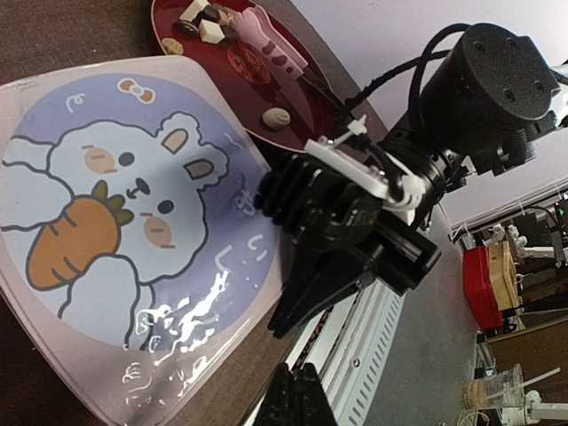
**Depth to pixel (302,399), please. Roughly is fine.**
roughly 7cm

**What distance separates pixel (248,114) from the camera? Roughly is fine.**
roughly 31cm

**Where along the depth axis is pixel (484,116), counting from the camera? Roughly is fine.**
roughly 11cm

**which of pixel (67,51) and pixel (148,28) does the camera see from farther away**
pixel (148,28)

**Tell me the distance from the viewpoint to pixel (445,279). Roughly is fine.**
roughly 59cm

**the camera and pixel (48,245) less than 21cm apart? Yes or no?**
yes

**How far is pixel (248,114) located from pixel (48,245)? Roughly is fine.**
roughly 26cm

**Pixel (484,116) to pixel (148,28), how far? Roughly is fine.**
roughly 32cm

